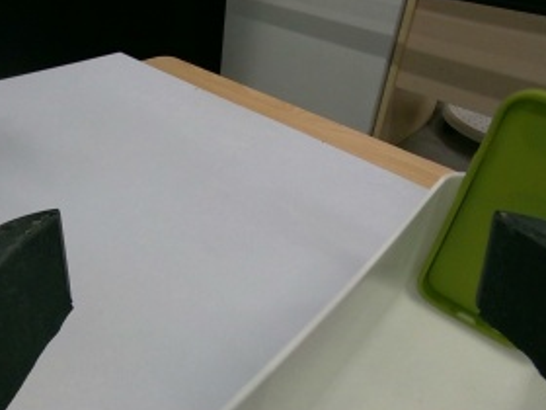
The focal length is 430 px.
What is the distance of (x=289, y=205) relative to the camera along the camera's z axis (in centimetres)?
38.6

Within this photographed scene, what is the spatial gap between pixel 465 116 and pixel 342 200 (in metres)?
1.703

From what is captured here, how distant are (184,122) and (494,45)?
3.763 feet

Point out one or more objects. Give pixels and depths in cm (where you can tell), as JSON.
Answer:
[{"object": "green phone case", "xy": [533, 188], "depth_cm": 25.0}, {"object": "bin", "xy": [328, 352]}]

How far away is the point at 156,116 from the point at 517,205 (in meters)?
0.393

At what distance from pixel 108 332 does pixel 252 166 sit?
0.227 m

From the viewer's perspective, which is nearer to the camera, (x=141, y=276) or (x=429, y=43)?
(x=141, y=276)

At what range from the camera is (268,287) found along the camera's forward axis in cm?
30.4

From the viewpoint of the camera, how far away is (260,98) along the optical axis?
62.3 centimetres

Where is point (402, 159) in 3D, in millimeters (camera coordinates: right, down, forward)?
(153, -55, 521)

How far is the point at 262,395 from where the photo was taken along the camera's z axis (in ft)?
0.503

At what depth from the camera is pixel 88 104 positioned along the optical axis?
1.693ft

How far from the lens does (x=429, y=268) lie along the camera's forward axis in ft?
0.994

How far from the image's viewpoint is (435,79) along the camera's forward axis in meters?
1.433

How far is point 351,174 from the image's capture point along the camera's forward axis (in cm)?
44.1

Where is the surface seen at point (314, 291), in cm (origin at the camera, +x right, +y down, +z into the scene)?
(2.9, 6.1, 30.6)

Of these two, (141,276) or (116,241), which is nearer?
(141,276)

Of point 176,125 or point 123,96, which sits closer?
point 176,125
